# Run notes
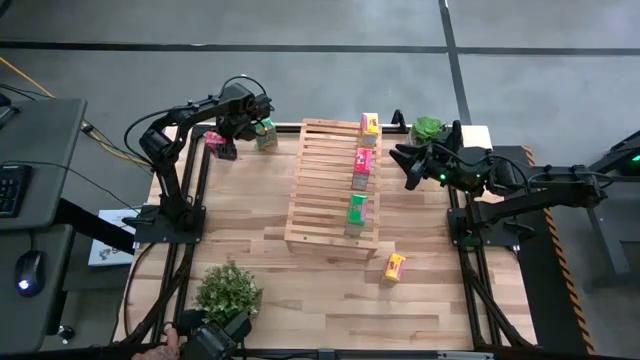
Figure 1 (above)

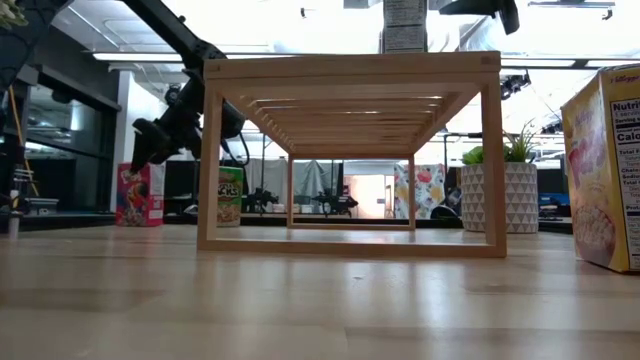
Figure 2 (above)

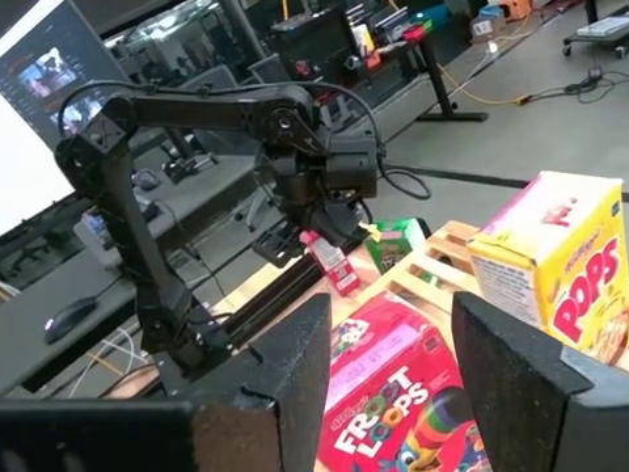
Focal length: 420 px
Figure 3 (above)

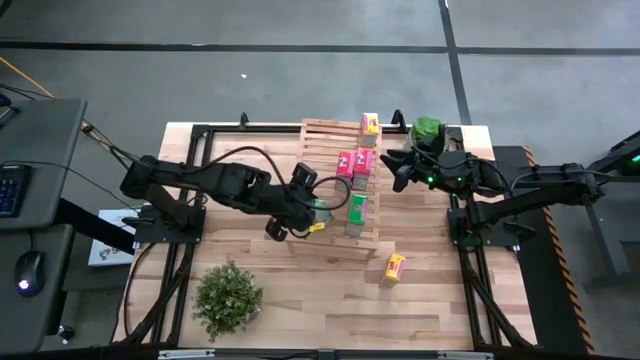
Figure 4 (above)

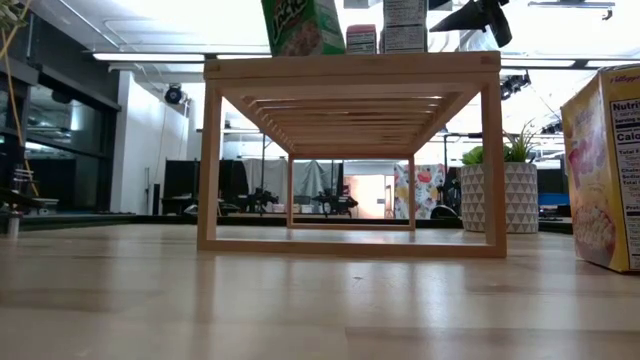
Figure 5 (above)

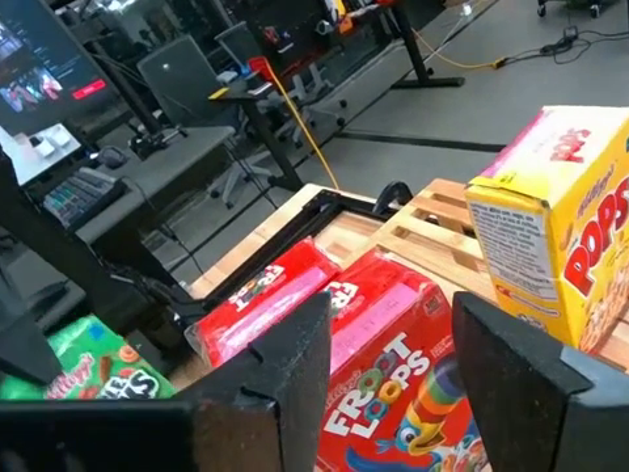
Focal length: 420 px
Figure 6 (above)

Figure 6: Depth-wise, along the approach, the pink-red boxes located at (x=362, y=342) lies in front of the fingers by 0.03 m.
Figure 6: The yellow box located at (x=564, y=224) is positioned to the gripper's right.
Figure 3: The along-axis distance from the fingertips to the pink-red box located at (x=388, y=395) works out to 0.05 m.
